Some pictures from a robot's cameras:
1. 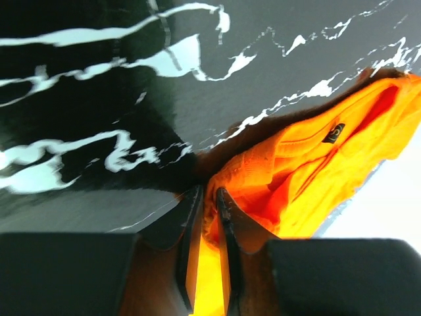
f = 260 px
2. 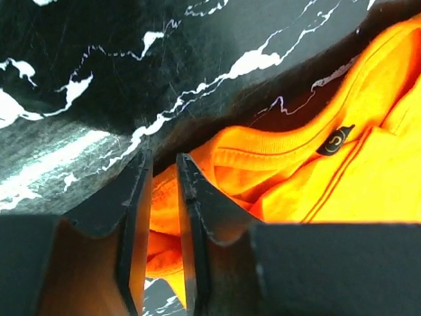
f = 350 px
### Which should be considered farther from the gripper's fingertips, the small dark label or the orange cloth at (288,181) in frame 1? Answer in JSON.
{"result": "small dark label"}

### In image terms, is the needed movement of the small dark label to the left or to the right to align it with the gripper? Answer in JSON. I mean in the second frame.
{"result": "left"}

